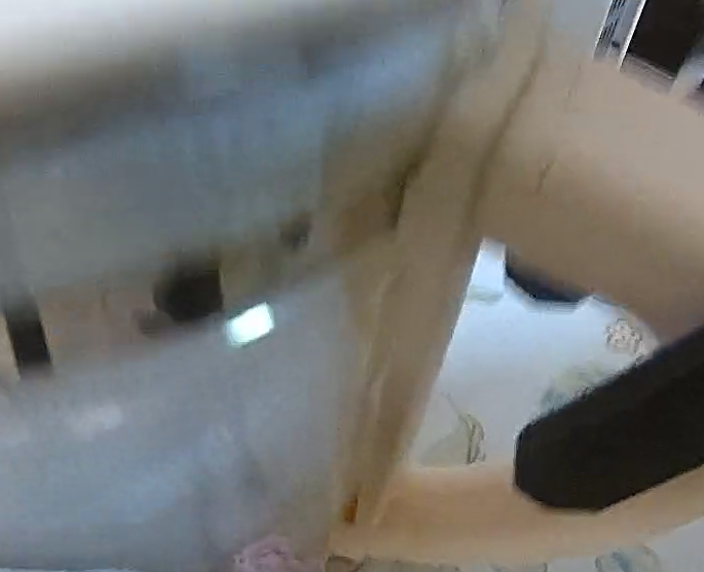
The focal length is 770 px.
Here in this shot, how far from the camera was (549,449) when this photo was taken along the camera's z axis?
8.3 centimetres

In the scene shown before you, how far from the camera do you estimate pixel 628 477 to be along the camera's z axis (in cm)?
8.2

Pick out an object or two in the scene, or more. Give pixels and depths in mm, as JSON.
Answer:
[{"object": "handle", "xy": [613, 203], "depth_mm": 74}]

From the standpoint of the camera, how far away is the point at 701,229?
7.3 cm

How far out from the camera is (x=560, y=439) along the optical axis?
0.082 meters
